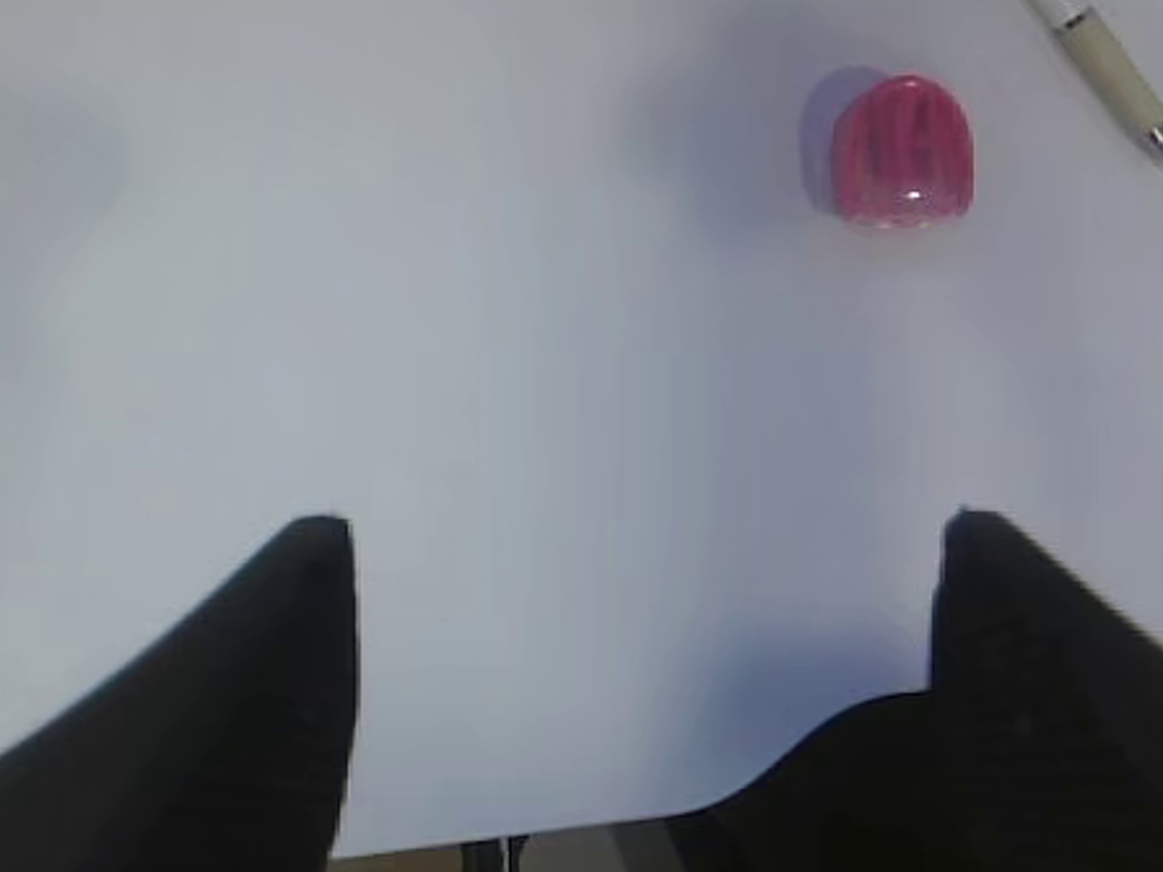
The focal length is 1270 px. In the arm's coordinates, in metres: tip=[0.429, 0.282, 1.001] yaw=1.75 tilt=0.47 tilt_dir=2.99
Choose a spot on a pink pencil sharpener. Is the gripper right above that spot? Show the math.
Pink pencil sharpener: pixel (902, 149)
Going straight down, the gripper lands at: (496, 445)
Error right in the image ≈ 0.108 m
Error up in the image ≈ 0.082 m
Image right, in the arm's axes = (cos(yaw), sin(yaw)) = (cos(1.75), sin(1.75)) = (-0.178, 0.984)
Image up, in the arm's axes = (-sin(yaw), cos(yaw)) = (-0.984, -0.178)
Move = error right · image right + error up · image up = 0.108 · (-0.178, 0.984) + 0.082 · (-0.984, -0.178) = (-0.100, 0.092) m
Goal = tip + move = (0.429, 0.282) + (-0.100, 0.092) = (0.329, 0.374) m
Distance to move = √((-0.100)² + 0.092²) = 0.136 m
Lined up (within 0.02 m)? 0.136 ≥ 0.02, so no
